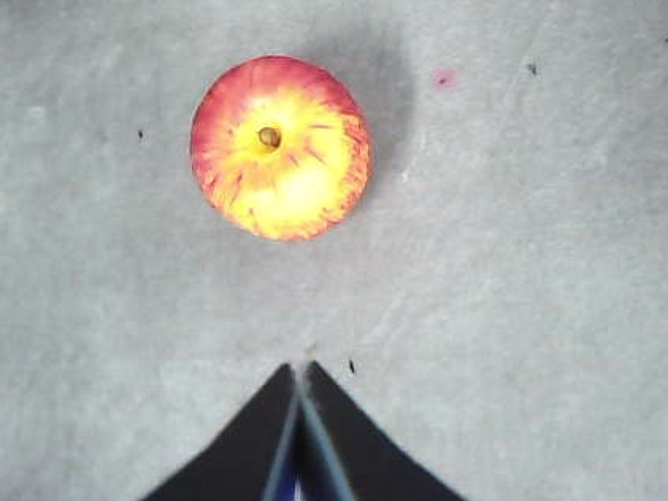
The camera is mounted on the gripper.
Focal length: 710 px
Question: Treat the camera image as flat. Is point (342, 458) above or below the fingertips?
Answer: Below.

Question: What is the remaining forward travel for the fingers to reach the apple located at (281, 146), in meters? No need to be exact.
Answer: Approx. 0.16 meters.

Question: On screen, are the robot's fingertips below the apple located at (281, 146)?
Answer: Yes.

